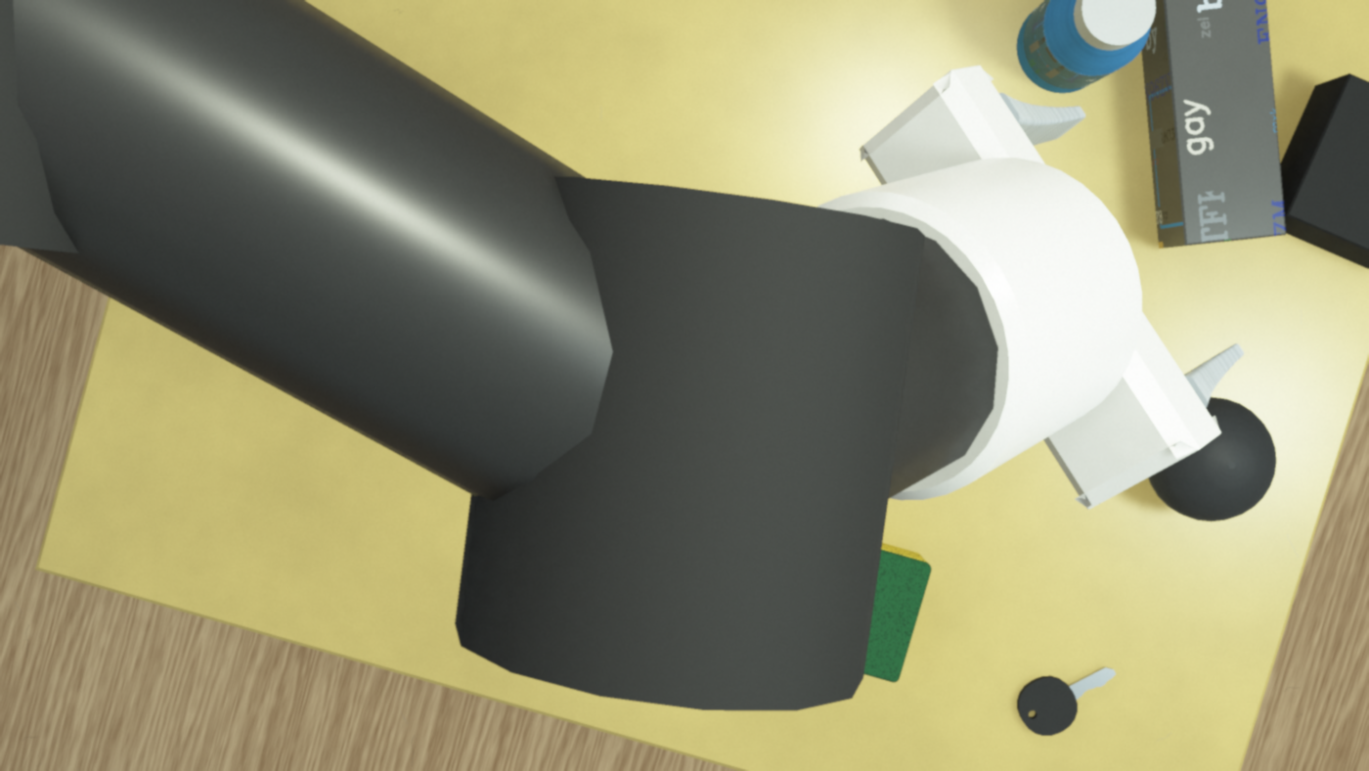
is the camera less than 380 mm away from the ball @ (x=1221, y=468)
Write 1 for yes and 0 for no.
0

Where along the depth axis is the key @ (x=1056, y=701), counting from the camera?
I'd estimate 716 mm.

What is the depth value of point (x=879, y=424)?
Estimated at 273 mm.

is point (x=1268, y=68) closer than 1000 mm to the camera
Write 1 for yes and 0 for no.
1

